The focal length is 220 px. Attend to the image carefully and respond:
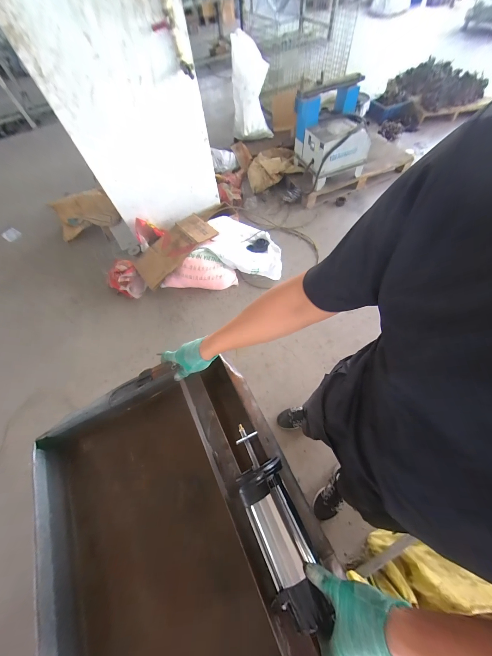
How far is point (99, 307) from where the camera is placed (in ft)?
5.45

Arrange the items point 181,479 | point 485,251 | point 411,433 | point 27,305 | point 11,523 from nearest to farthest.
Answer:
1. point 485,251
2. point 411,433
3. point 181,479
4. point 11,523
5. point 27,305

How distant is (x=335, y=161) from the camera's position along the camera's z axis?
1836mm

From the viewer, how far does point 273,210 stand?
2.09 m

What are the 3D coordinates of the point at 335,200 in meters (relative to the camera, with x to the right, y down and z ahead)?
(0.838, -1.199, 2.106)

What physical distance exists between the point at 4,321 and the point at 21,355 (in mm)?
891

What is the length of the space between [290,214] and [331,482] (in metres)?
2.07

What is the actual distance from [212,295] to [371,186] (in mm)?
1851

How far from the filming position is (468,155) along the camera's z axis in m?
0.16

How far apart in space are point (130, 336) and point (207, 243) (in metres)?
0.86

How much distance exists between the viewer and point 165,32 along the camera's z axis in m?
1.07

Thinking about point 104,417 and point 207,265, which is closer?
point 104,417

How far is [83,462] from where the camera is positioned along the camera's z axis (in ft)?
2.09

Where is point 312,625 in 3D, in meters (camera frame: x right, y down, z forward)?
(0.104, 0.464, 0.350)

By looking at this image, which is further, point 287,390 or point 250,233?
point 250,233

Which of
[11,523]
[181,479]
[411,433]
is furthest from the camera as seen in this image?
[11,523]

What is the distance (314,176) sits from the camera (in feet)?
6.09

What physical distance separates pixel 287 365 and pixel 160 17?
1767 millimetres

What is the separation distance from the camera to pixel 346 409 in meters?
0.41

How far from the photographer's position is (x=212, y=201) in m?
2.04

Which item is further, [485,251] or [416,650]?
[416,650]

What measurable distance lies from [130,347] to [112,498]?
3.495 ft

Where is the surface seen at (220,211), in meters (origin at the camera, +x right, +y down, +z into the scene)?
(-0.217, -0.992, 1.917)
